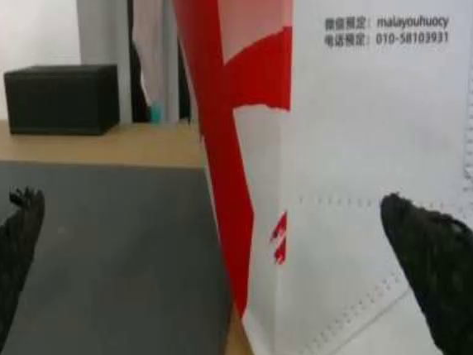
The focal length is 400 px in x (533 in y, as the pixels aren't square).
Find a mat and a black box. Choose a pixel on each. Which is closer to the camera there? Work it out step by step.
Mat: at (94, 279), depth ≈ 39.4 cm
Black box: at (61, 100), depth ≈ 78.9 cm
Comparison: 39.4 < 78.9
Closer to the camera: mat
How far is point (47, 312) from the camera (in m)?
0.354
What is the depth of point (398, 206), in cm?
11.7
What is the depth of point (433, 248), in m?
0.101
